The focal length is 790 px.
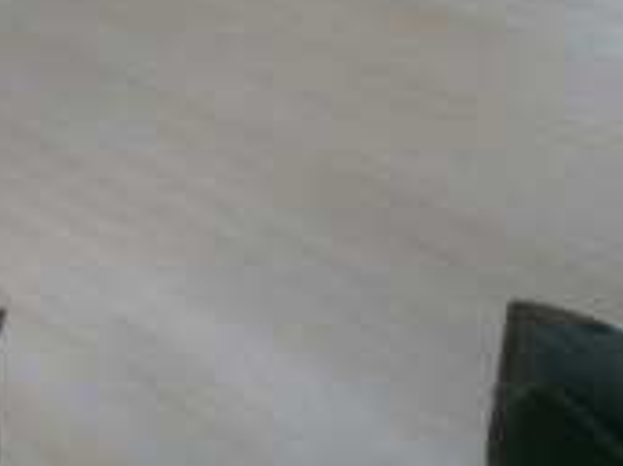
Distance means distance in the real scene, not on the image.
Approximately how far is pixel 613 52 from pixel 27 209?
0.128m

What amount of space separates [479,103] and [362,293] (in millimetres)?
52

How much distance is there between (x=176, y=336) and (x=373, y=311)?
0.036m

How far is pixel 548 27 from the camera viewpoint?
7.40 inches

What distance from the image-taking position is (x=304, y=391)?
0.449 ft

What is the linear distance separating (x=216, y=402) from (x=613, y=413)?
0.074 metres

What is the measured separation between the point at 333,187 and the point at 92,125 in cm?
5.9

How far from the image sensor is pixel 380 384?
0.137 metres

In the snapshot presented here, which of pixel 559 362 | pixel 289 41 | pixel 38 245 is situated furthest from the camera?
pixel 289 41

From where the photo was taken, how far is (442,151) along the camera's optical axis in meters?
0.168

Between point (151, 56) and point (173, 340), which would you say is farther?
point (151, 56)

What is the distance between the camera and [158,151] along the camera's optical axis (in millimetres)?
174

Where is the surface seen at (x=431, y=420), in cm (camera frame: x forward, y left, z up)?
(13.3, -1.9, -3.1)

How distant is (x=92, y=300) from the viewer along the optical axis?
5.92 inches

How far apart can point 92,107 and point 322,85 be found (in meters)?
0.053

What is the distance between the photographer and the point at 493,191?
16.1 centimetres

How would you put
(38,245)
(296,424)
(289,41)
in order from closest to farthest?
(296,424)
(38,245)
(289,41)

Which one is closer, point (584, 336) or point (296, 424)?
point (584, 336)

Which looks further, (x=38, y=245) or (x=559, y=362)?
(x=38, y=245)

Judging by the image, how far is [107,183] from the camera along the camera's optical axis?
0.553 ft

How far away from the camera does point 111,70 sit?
191mm

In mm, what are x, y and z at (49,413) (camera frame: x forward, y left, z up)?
(136, 47, -33)

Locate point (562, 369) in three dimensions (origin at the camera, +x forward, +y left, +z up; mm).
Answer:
(87, -25, -14)
